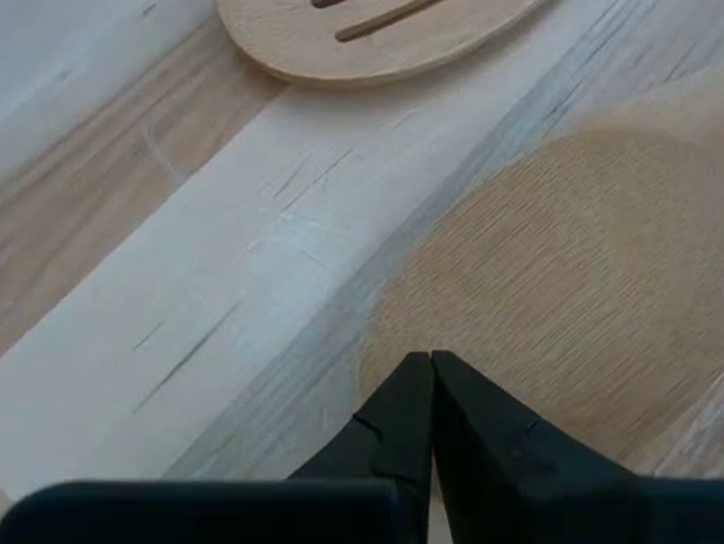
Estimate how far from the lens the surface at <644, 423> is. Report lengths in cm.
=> 9.6 centimetres
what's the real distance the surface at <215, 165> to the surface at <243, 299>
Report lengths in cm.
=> 2.8 centimetres
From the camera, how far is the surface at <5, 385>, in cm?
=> 10.3 centimetres
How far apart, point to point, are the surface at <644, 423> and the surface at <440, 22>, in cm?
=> 9.0 centimetres
